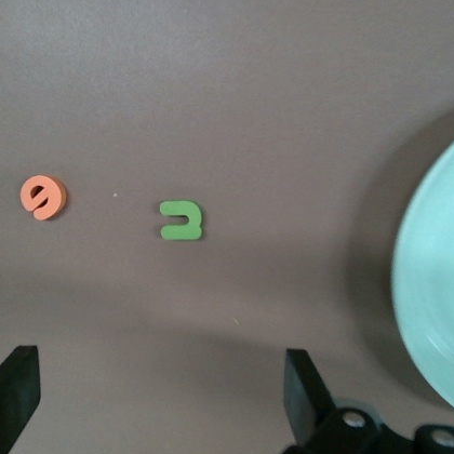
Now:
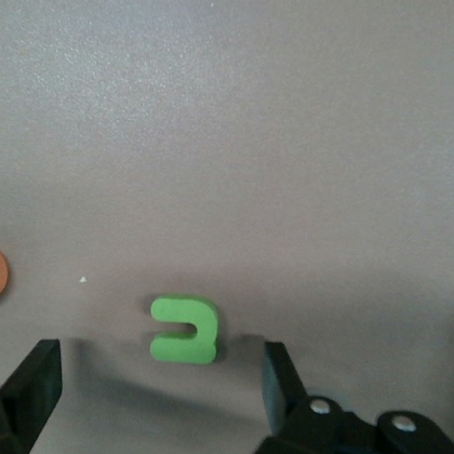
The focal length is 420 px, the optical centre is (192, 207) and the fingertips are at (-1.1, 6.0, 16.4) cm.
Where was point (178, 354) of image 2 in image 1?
[177, 234]
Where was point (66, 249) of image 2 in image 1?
[103, 176]
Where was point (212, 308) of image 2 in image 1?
[198, 206]
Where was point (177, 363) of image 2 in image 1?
[177, 240]
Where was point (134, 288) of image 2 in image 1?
[148, 197]
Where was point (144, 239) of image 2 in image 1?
[152, 166]
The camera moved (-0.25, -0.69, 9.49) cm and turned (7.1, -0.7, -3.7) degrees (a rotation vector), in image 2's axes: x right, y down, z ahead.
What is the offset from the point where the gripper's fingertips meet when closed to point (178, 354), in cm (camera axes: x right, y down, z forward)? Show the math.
In image 1: (177, 234)
Lens distortion: small
Corrected for the turn = (177, 234) rotated by (-7.1, 0.7, 3.7) degrees = (179, 286)
Disparity in y = 286 - 354 = -68 px
Pixels from centre = 286 - 207 = 79 px
Depth = (focal length * move down - pixels from centre * move ahead) / disparity = (420 * (-0.69) - 79 * 9.49) / (-68) = (-289.8 - 749.71) / (-68) = -1039.51 / (-68) = 15.3 cm
Right of the camera = (x - centre x) * depth / focal length = (178 - 192) * 15.3 / 420 = -0.5 cm
Down from the camera = (y - centre y) * depth / focal length = (354 - 207) * 15.3 / 420 = 5.4 cm
From the fingertips = (right, down, depth) - fingertips = (-0.5, 5.4, 15.3) - (-1.1, 6.0, 16.4) = (0.6, -0.6, -1.1) cm
Between the fingers? yes
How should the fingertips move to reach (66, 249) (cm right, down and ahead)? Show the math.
In image 1: (103, 176)
Lens distortion: small
Corrected for the turn = (103, 176) rotated by (-7.1, 0.7, 3.7) degrees = (109, 223)
Disparity in x = 109 - 66 = 43 px
Pixels from centre = 109 - 192 = -83 px
Depth = (focal length * move right - pixels from centre * move ahead) / disparity = (420 * (-0.25) - (-83) * 9.49) / 43 = (-105 - (-787.67)) / 43 = 682.67 / 43 = 15.9 cm
Right of the camera = (x - centre x) * depth / focal length = (66 - 192) * 15.9 / 420 = -4.8 cm
Down from the camera = (y - centre y) * depth / focal length = (249 - 207) * 15.9 / 420 = 1.6 cm
From the fingertips = (right, down, depth) - fingertips = (-4.8, 1.6, 15.9) - (-1.1, 6.0, 16.4) = (-3.7, -4.4, -0.5) cm
Between the fingers? no
